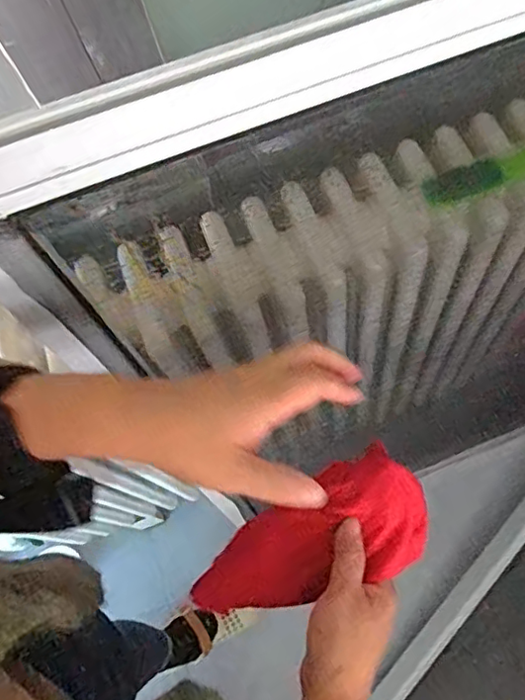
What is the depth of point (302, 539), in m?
0.423
